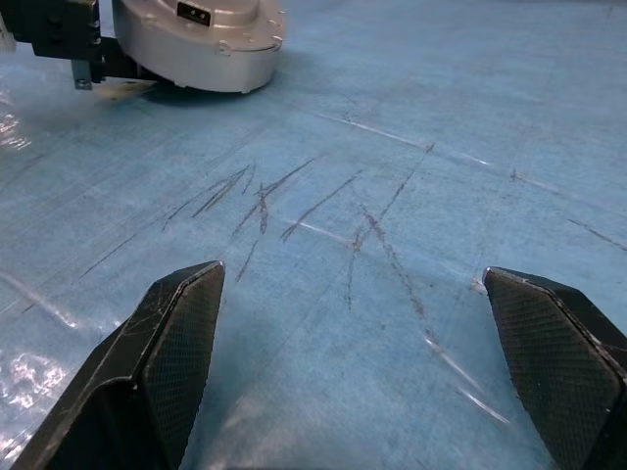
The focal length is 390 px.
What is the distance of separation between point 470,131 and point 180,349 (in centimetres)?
18.2

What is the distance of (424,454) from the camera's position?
0.09 metres

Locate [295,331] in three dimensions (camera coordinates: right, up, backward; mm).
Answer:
(-4, -28, -112)

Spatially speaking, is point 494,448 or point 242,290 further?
point 242,290

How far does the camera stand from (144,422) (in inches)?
2.41

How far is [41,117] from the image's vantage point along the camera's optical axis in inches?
8.47

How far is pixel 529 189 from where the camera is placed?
16.1 cm

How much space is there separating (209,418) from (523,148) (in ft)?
0.59

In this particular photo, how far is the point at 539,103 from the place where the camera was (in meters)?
0.22

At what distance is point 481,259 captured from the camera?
5.20 inches

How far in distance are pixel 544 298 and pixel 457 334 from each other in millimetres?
37

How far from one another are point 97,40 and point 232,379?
173 mm

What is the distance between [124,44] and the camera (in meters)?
0.20

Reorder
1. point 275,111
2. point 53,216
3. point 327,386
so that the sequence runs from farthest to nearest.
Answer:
point 275,111 → point 53,216 → point 327,386

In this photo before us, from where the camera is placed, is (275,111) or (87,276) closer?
(87,276)

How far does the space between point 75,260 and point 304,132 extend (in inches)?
4.74

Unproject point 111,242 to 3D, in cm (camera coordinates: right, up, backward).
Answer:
(-7.2, -0.2, -14.1)

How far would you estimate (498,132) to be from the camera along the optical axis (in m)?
0.20

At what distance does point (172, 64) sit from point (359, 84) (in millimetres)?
111

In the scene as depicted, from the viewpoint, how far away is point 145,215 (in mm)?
153

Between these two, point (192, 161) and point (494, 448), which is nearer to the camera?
point (494, 448)

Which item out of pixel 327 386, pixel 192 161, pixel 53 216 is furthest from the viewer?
pixel 192 161

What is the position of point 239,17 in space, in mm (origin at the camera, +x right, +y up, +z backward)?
(-36, 118, -204)
